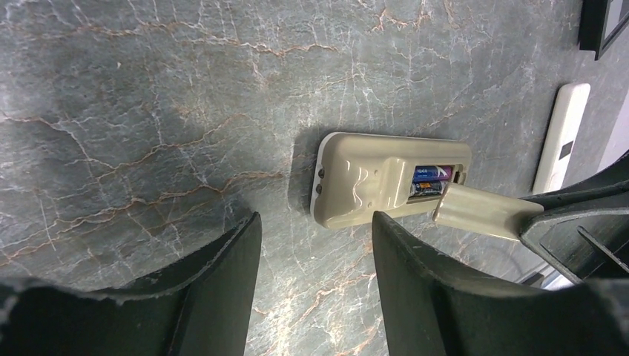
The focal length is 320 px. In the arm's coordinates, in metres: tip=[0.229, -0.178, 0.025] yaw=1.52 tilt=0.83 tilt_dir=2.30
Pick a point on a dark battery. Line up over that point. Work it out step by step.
Dark battery: at (429, 173)
Spot straight below the gripper: (292, 205)
Gap right in the picture ≈ 0.087 m
Gap up in the picture ≈ 0.004 m
Picture right, in the arm's axes = (cos(yaw), sin(yaw)) = (cos(1.52), sin(1.52)) = (0.051, 0.999)
Picture up, in the arm's axes = (-sin(yaw), cos(yaw)) = (-0.999, 0.051)
Move = gap right · picture right + gap up · picture up = 0.087 · (0.051, 0.999) + 0.004 · (-0.999, 0.051) = (0.000, 0.087) m
Goal = tip + move = (0.229, -0.178) + (0.000, 0.087) = (0.229, -0.091) m
Length of the move = √(0.000² + 0.087²) = 0.087 m
Lined up before moving (within 0.02 m)? 0.087 ≥ 0.02, so no
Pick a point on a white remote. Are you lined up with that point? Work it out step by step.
White remote: at (572, 94)
Spot straight below the gripper: (292, 205)
Gap right in the picture ≈ 0.342 m
Gap up in the picture ≈ 0.039 m
Picture right, in the arm's axes = (cos(yaw), sin(yaw)) = (cos(1.52), sin(1.52)) = (0.051, 0.999)
Picture up, in the arm's axes = (-sin(yaw), cos(yaw)) = (-0.999, 0.051)
Move = gap right · picture right + gap up · picture up = 0.342 · (0.051, 0.999) + 0.039 · (-0.999, 0.051) = (-0.022, 0.344) m
Goal = tip + move = (0.229, -0.178) + (-0.022, 0.344) = (0.207, 0.166) m
Length of the move = √((-0.022)² + 0.344²) = 0.345 m
Lined up (within 0.02 m)? 0.345 ≥ 0.02, so no
